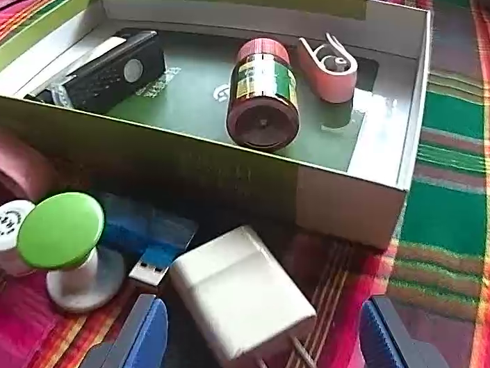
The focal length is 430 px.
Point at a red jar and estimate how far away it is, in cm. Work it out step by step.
Location: (263, 92)
Edge pixels: (230, 90), (297, 99)
Apparent size = √((297 − 230)² + (99 − 90)²) = 68 px
True size ≈ 2.9 cm
Distance = focal length × true size / apparent size = 430 × 2.9 / 68 = 18.3 cm
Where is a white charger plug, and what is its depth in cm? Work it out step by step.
Location: (242, 297)
Edge pixels: (206, 341), (295, 285)
Apparent size = √((295 − 206)² + (341 − 285)²) = 105 px
True size ≈ 3.2 cm
Distance = focal length × true size / apparent size = 430 × 3.2 / 105 = 13.1 cm
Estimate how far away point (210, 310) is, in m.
0.125
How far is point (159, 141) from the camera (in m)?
0.159
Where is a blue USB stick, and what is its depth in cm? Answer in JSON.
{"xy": [144, 234], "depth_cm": 15.1}
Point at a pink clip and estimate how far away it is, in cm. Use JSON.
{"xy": [332, 67], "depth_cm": 22.4}
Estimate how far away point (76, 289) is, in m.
0.147
